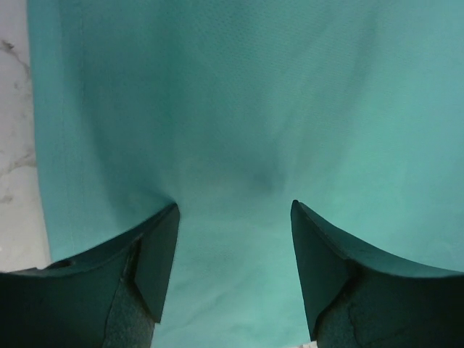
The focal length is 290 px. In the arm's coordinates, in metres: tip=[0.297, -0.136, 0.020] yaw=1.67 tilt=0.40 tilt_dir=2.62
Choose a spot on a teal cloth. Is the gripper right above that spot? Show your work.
Teal cloth: pixel (229, 109)
Where the gripper would land: (229, 201)
Error right in the image ≈ 0.001 m
Error up in the image ≈ 0.053 m
Image right, in the arm's axes = (cos(yaw), sin(yaw)) = (cos(1.67), sin(1.67)) = (-0.099, 0.995)
Image up, in the arm's axes = (-sin(yaw), cos(yaw)) = (-0.995, -0.099)
Move = error right * image right + error up * image up = 0.001 * (-0.099, 0.995) + 0.053 * (-0.995, -0.099) = (-0.053, -0.004) m
Target = tip + move = (0.297, -0.136) + (-0.053, -0.004) = (0.244, -0.140) m
Distance to move = sqrt((-0.053)^2 + (-0.004)^2) = 0.053 m
Lined up (within 0.02 m)? 0.053 >= 0.02, so no
